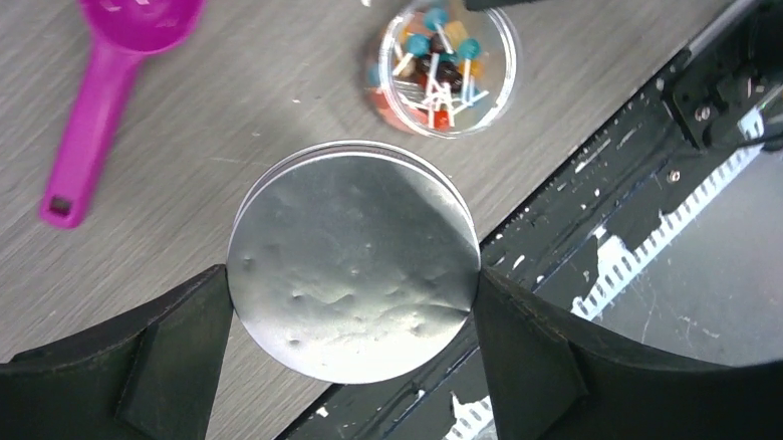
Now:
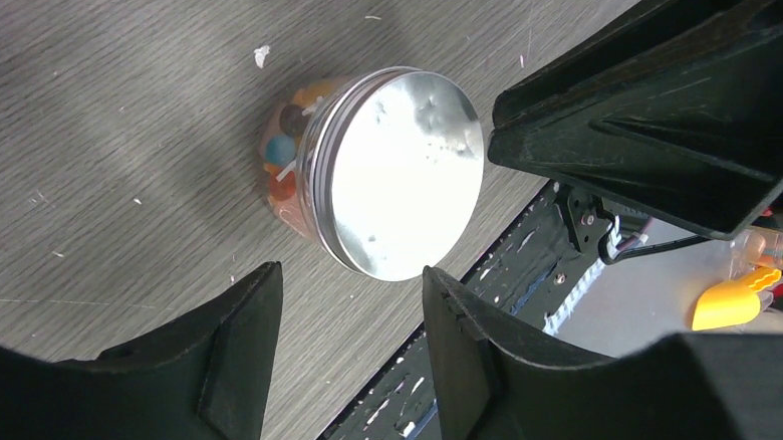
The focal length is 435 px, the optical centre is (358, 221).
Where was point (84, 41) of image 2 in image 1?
[263, 5]
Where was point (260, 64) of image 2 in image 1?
[366, 4]
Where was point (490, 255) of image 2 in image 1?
[584, 150]
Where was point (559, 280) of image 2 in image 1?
[673, 178]
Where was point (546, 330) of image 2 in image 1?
[663, 231]
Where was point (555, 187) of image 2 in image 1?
[659, 85]
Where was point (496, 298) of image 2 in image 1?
[596, 192]
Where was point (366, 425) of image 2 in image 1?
hidden
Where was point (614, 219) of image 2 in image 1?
[744, 113]
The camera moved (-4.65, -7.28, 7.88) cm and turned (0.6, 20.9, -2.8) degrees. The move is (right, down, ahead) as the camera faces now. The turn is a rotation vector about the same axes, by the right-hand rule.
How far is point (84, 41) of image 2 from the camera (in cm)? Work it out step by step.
Same point in image 1: (263, 5)
Lens distortion: small
With the camera's turn undone = (263, 5) rotated by (-0.6, -20.9, 2.8) degrees = (88, -33)
Disparity in y = -33 - 41 = -74 px
Pixels from centre = -33 - 221 = -254 px
Depth = (focal length × move down - pixels from centre × move ahead) / disparity = (435 × (-7.28) - (-254) × 7.88) / (-74) = (-3166.8 - (-2001.52)) / (-74) = -1165.28 / (-74) = 15.7 cm
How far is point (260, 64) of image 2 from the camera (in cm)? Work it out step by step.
Same point in image 1: (366, 4)
Lens distortion: small
With the camera's turn undone = (366, 4) rotated by (-0.6, -20.9, 2.8) degrees = (213, -6)
Disparity in y = -6 - 64 = -70 px
Pixels from centre = -6 - 221 = -227 px
Depth = (focal length × move down - pixels from centre × move ahead) / disparity = (435 × (-7.28) - (-227) × 7.88) / (-70) = (-3166.8 - (-1788.76)) / (-70) = -1378.04 / (-70) = 19.7 cm
